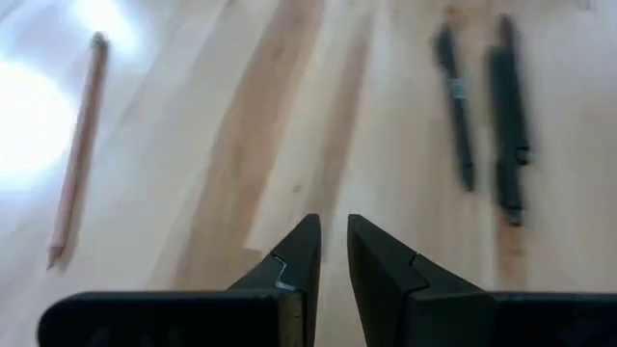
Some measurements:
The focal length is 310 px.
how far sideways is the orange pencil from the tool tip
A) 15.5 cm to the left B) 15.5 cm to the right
A
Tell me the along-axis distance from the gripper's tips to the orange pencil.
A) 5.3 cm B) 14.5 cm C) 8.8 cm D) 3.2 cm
C
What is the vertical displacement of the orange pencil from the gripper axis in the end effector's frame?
0.3 cm up
